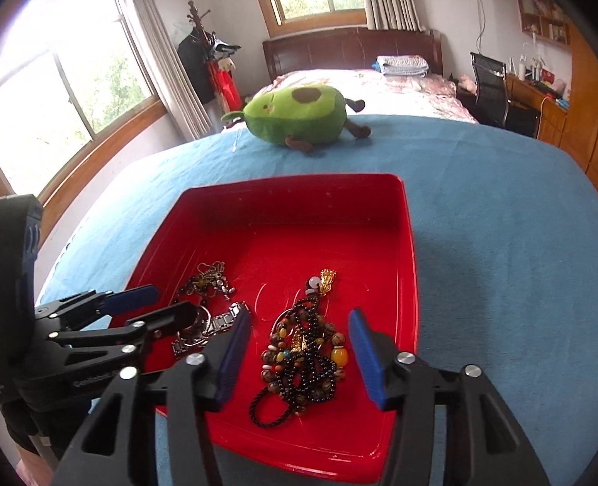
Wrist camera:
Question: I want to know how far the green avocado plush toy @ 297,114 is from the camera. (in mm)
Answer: about 343 mm

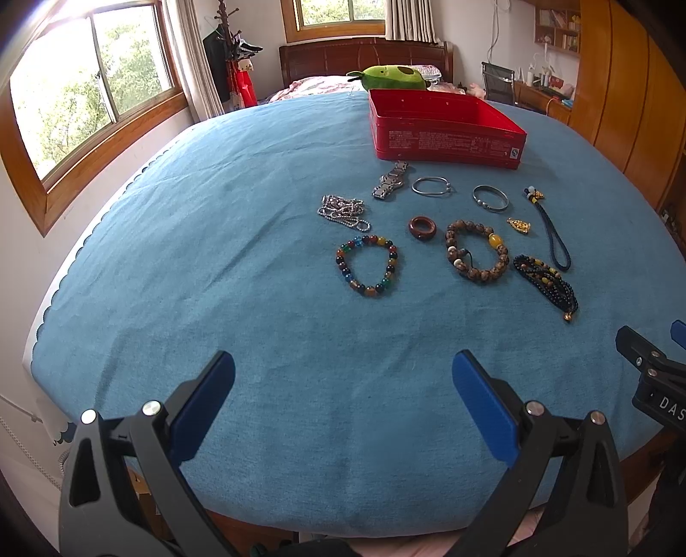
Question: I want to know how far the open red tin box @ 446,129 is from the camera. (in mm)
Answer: about 311 mm

